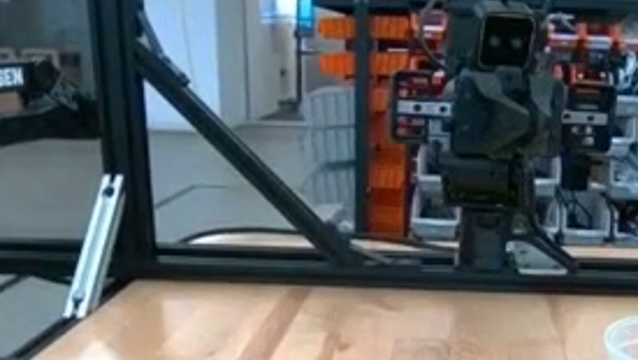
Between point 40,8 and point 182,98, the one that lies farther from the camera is point 40,8.
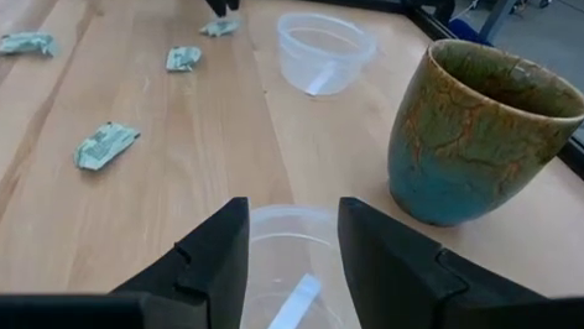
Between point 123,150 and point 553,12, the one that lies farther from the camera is point 553,12.
